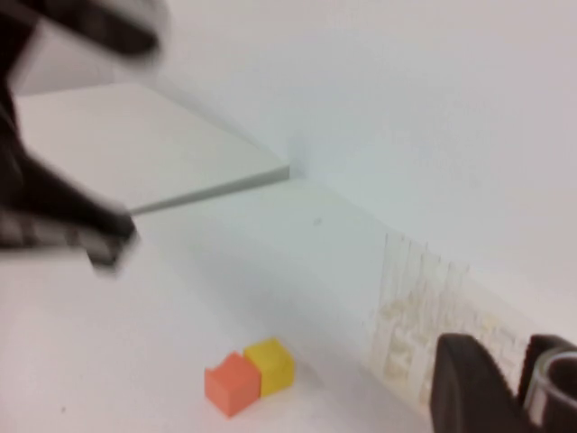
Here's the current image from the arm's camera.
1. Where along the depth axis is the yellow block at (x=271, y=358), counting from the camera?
49.4 centimeters
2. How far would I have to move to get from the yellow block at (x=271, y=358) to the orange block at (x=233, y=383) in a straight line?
4.6 centimeters
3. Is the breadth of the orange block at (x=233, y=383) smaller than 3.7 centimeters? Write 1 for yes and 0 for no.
0
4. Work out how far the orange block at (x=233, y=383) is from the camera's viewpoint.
46.5 centimeters
